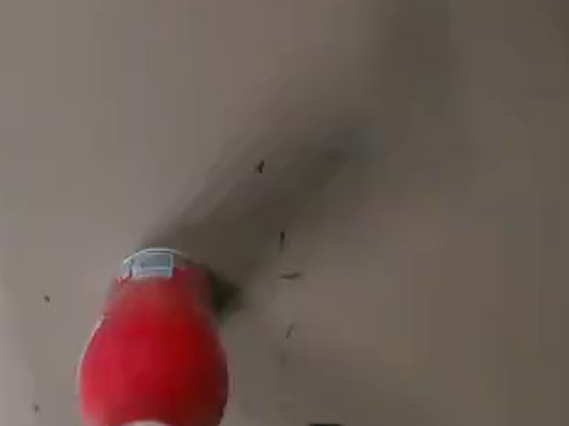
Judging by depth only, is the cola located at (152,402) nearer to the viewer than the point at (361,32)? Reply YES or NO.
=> YES
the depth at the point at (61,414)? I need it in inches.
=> 13.7
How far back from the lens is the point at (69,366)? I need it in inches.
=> 13.6
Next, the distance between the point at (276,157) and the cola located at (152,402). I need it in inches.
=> 6.6
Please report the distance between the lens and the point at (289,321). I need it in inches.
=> 14.1
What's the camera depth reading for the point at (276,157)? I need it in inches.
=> 13.5
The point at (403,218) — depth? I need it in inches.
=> 14.1
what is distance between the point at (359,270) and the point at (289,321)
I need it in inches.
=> 1.7
